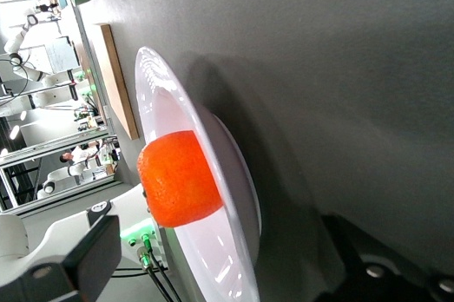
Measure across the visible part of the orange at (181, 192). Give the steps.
Actual span ~ 5.6 cm
Opposite edges: (161, 138), (192, 222)
Apparent span = sqrt((192 - 161)**2 + (222 - 138)**2) = 90 px
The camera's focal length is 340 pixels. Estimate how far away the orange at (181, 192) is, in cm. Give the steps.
Depth = focal length * actual span / apparent span = 340 * 5.6 / 90 = 21.2 cm
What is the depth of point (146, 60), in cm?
22.9
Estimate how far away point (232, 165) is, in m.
0.17
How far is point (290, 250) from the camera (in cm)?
19.0
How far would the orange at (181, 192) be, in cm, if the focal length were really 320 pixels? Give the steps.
Depth = focal length * actual span / apparent span = 320 * 5.6 / 90 = 19.9 cm
